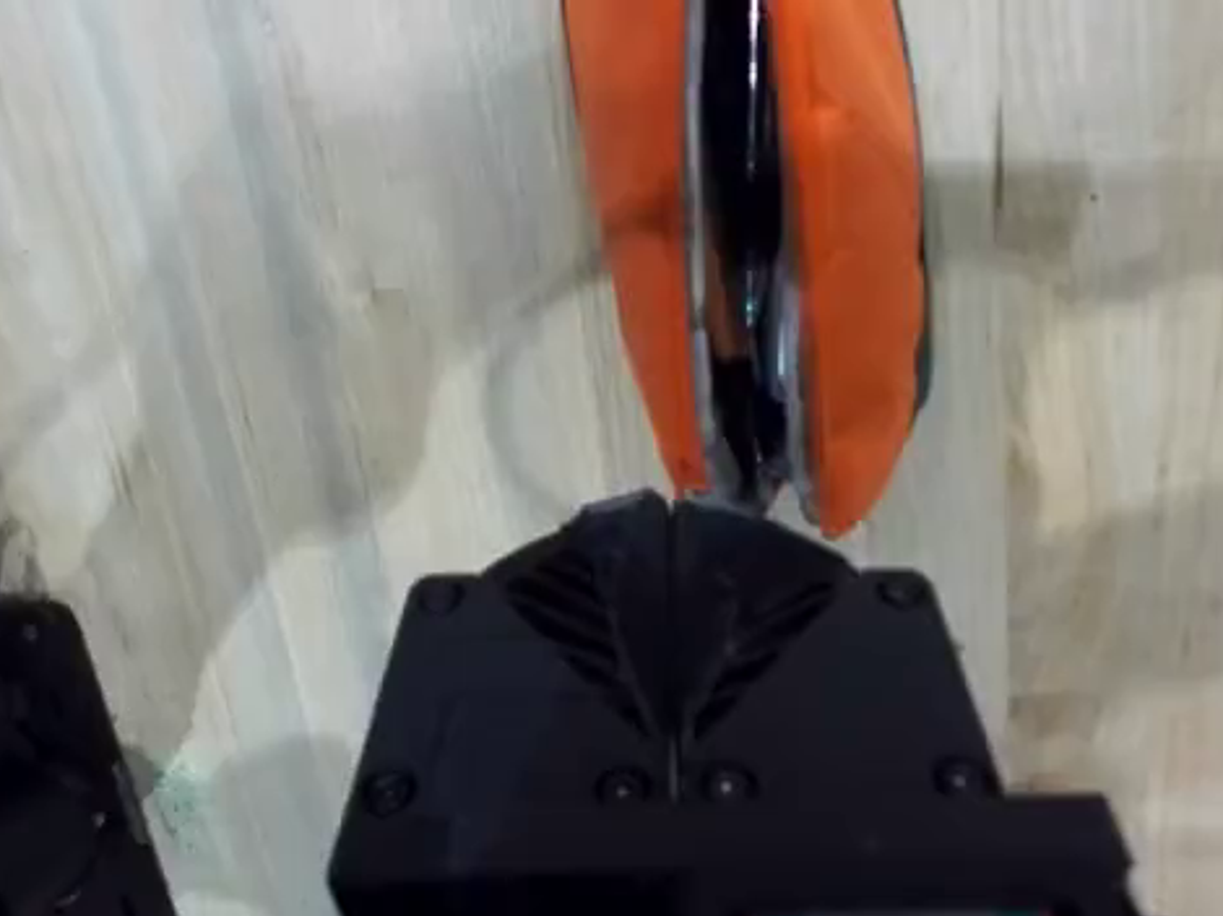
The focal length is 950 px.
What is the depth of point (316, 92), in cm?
31.7
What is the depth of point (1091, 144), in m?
0.277
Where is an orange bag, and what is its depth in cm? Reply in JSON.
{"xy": [748, 121], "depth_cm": 20.6}
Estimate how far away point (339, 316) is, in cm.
34.1
